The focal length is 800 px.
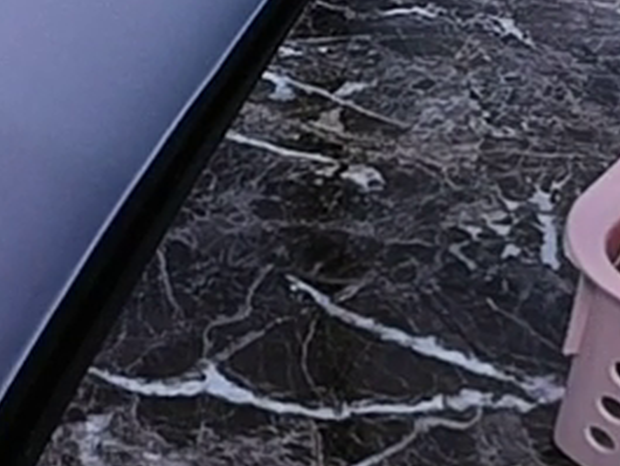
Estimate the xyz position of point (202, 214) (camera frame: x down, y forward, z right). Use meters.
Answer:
(-0.007, 0.292, -0.039)

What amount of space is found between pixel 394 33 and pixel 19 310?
0.688 feet

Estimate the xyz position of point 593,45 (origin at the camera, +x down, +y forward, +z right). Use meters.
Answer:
(-0.089, 0.360, 0.135)

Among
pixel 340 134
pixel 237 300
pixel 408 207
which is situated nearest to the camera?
pixel 237 300

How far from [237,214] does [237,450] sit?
96mm

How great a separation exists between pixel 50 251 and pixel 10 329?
1.42 inches

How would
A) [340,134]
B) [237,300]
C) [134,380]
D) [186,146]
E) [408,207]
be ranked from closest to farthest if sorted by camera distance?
[134,380], [237,300], [408,207], [340,134], [186,146]

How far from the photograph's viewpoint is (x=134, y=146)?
0.363 metres

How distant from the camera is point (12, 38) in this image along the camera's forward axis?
0.842ft

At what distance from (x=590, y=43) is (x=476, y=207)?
13.2cm

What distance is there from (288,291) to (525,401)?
0.277 feet

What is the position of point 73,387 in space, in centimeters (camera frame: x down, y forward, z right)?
(5.0, 24.9, -7.6)

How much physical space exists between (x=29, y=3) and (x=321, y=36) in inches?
5.98

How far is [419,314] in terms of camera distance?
255 mm

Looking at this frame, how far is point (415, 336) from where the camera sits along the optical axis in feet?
0.819

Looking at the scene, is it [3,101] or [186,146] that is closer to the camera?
[3,101]

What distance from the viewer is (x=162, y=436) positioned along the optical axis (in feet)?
0.750

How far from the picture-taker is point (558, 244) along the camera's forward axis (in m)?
0.273

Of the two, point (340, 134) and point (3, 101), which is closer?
point (3, 101)

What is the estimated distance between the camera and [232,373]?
244 mm

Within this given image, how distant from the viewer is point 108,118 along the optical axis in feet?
1.097

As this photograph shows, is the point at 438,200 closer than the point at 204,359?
No

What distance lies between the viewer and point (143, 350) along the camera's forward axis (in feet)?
0.822
